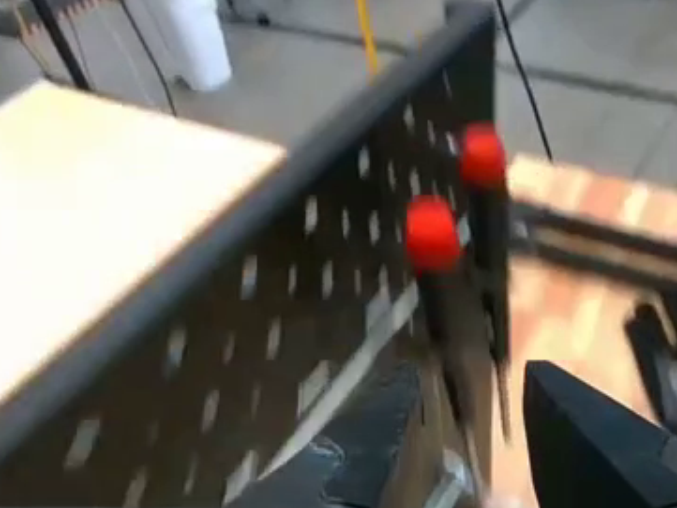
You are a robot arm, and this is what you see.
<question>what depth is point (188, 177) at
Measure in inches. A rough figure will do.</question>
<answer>About 45 inches</answer>
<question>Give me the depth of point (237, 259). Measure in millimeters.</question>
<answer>About 162 millimeters</answer>
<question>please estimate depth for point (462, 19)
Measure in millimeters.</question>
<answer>About 224 millimeters</answer>
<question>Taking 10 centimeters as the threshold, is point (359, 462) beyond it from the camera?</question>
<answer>No</answer>
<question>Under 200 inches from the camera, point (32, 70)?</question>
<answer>Yes</answer>
